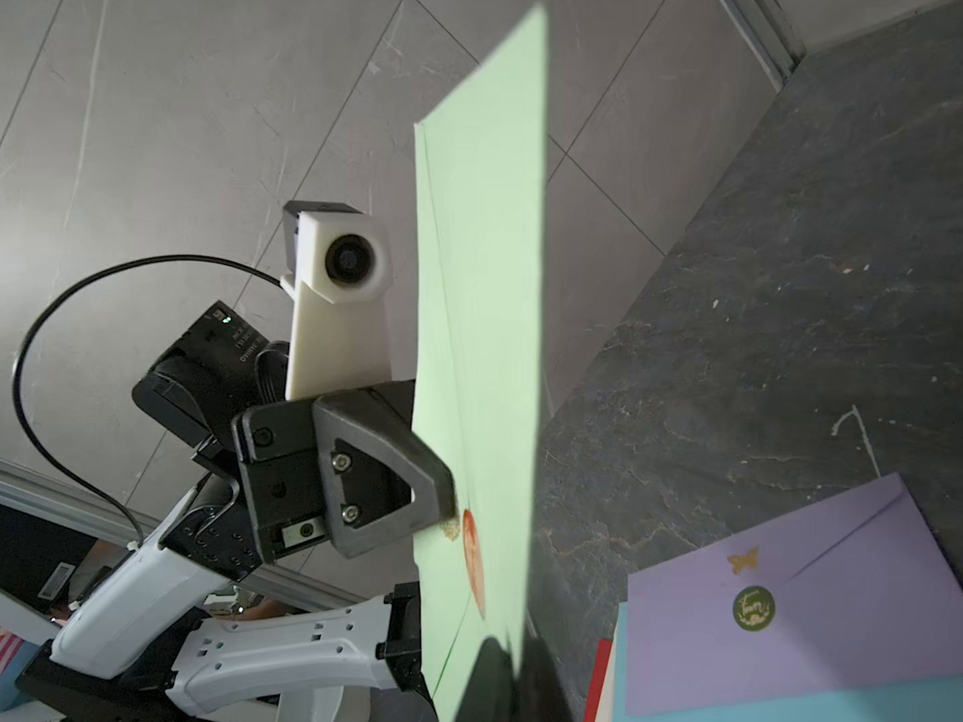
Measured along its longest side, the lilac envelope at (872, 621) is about 21.9 cm.
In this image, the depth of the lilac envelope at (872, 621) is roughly 26.2 cm.
